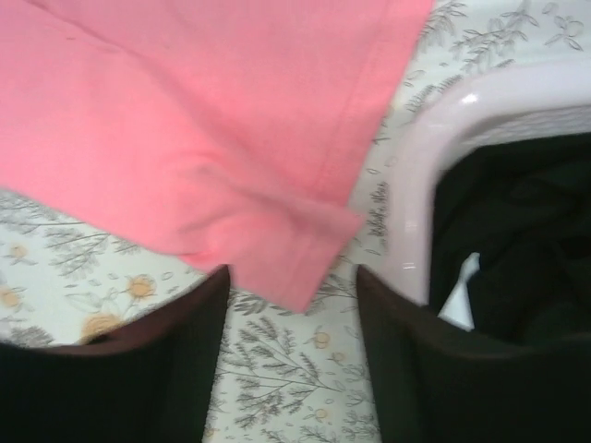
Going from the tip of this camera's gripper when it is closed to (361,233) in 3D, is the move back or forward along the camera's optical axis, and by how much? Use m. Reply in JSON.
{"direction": "forward", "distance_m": 0.086}

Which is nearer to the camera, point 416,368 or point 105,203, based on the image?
point 416,368

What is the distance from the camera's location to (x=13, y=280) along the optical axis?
261mm

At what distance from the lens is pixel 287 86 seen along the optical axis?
21.1 cm

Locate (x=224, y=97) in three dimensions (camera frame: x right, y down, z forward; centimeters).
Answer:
(-4.2, -7.6, 21.4)

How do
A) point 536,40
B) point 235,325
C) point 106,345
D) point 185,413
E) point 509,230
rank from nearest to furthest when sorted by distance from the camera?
point 106,345
point 185,413
point 536,40
point 509,230
point 235,325

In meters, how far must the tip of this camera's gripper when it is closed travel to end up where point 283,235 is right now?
0.090

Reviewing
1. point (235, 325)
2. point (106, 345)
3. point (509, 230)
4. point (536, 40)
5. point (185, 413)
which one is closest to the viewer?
point (106, 345)

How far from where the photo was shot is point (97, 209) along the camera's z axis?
0.240 metres

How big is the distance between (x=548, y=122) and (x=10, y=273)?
1.211ft

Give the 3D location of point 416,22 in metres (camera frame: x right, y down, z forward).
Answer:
(0.066, -0.111, 0.197)

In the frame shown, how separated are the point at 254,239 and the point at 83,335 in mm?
157

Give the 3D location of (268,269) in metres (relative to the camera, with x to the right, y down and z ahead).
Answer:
(-0.019, 0.029, 0.246)

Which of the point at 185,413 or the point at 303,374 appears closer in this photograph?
the point at 185,413

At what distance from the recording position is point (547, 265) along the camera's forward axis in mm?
225

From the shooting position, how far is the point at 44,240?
0.250m

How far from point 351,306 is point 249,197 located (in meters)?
0.103

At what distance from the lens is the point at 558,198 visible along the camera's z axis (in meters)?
0.212

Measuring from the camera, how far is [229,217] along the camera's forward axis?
0.777ft

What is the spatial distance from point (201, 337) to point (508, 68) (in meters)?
0.207

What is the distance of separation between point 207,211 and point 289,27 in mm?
121

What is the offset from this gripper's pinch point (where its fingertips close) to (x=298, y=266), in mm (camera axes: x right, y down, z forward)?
(3, 8, 95)

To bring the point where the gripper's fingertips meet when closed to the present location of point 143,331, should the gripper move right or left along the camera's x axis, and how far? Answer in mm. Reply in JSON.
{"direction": "left", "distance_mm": 32}

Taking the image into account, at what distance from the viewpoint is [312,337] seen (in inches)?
10.28

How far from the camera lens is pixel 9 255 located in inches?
10.06

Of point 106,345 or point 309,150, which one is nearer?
point 106,345

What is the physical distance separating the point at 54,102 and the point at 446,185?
0.801ft
